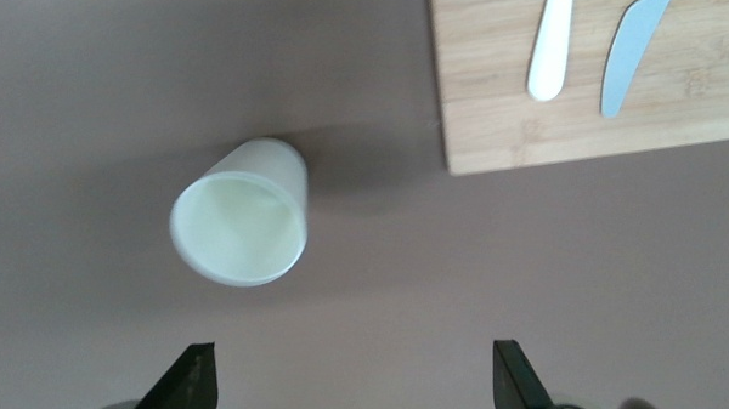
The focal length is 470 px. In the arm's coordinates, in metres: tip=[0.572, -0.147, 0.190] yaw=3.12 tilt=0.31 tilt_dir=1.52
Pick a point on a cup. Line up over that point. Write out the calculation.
Cup: pixel (238, 223)
Where the gripper would land: (369, 149)
Offset right in the picture ≈ -0.089 m
Offset up in the picture ≈ -0.039 m
Picture right, in the arm's axes = (cos(yaw), sin(yaw)) = (cos(3.12), sin(3.12)) = (-1.000, 0.022)
Picture up, in the arm's axes = (-sin(yaw), cos(yaw)) = (-0.022, -1.000)
Move = offset right × picture right + offset up × picture up = -0.089 × (-1.000, 0.022) + (-0.039) × (-0.022, -1.000) = (0.090, 0.037) m
Target = tip + move = (0.572, -0.147) + (0.090, 0.037) = (0.662, -0.110) m
Distance to move = √(0.090² + 0.037²) = 0.097 m
Already lined up (within 0.02 m)? 0.097 ≥ 0.02, so no
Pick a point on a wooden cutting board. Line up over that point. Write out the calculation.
Wooden cutting board: pixel (700, 90)
Where the gripper would land: (369, 149)
Offset right in the picture ≈ 0.222 m
Offset up in the picture ≈ 0.045 m
Picture right, in the arm's axes = (cos(yaw), sin(yaw)) = (cos(3.12), sin(3.12)) = (-1.000, 0.022)
Picture up, in the arm's axes = (-sin(yaw), cos(yaw)) = (-0.022, -1.000)
Move = offset right × picture right + offset up × picture up = 0.222 × (-1.000, 0.022) + 0.045 × (-0.022, -1.000) = (-0.223, -0.040) m
Target = tip + move = (0.572, -0.147) + (-0.223, -0.040) = (0.349, -0.187) m
Distance to move = √((-0.223)² + (-0.040)²) = 0.227 m
Already lined up (within 0.02 m)? 0.227 ≥ 0.02, so no
